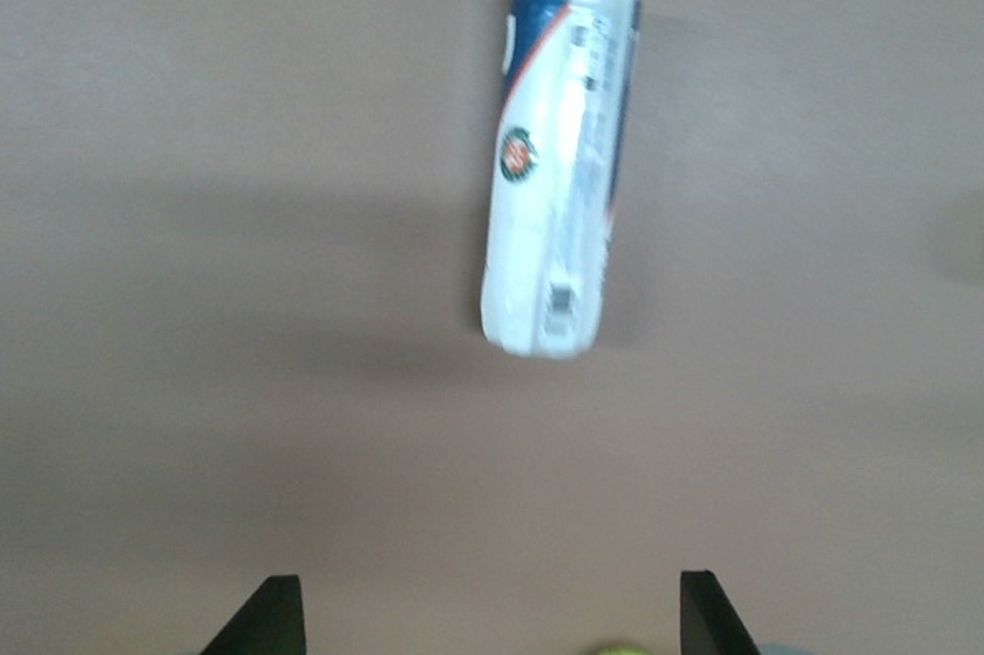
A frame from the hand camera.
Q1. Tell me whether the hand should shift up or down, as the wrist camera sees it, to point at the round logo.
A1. up

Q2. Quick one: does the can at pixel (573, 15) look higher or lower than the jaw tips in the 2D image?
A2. higher

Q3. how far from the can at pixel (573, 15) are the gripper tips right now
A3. 28.9 centimeters

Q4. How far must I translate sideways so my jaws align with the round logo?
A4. 0.4 centimeters to the right

